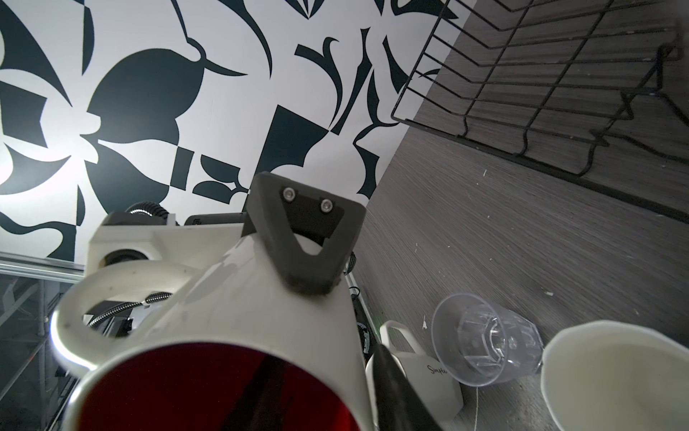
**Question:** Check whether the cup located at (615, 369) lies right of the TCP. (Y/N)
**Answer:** Y

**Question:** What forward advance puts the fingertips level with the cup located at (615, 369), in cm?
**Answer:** 5 cm

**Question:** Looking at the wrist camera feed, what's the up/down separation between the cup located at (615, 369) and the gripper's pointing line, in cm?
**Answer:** down: 9 cm

